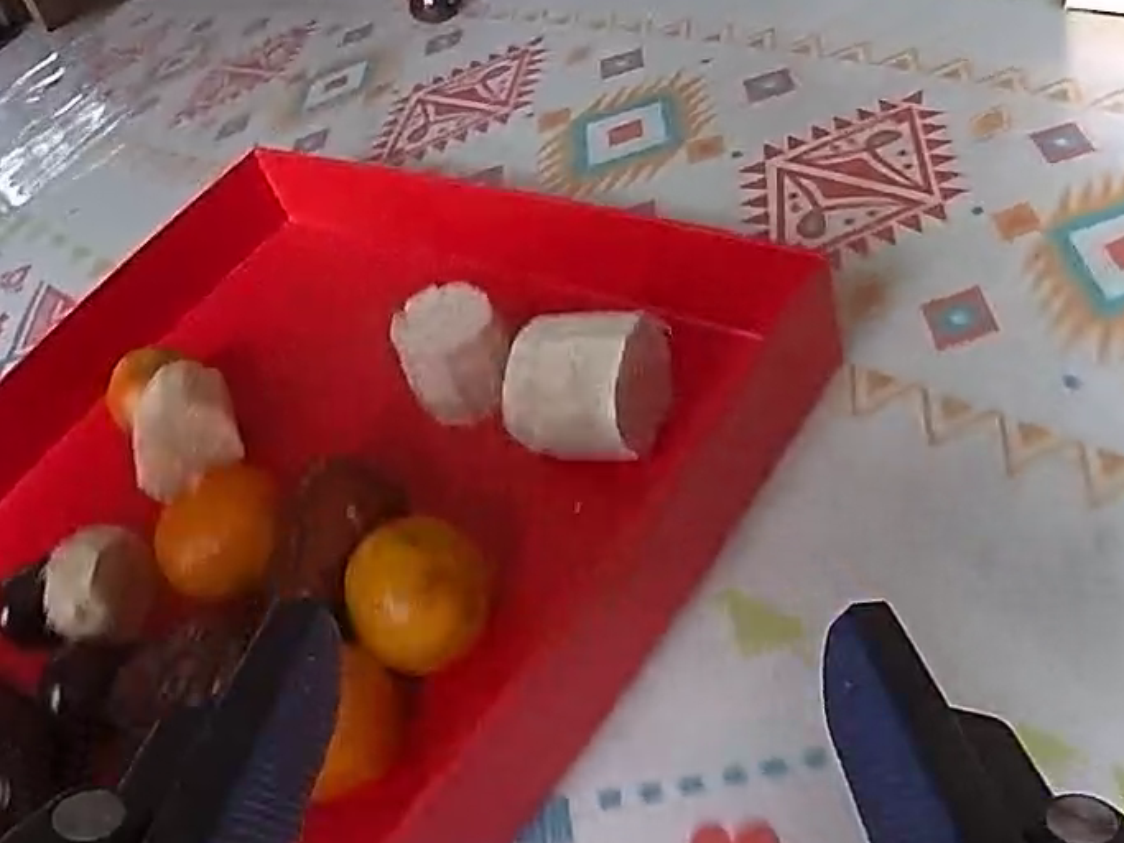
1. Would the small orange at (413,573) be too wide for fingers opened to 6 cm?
no
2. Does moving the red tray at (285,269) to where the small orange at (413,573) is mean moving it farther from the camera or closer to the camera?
closer
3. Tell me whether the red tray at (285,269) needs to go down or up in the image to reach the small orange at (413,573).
down
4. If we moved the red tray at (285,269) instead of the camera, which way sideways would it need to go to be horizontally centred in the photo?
right
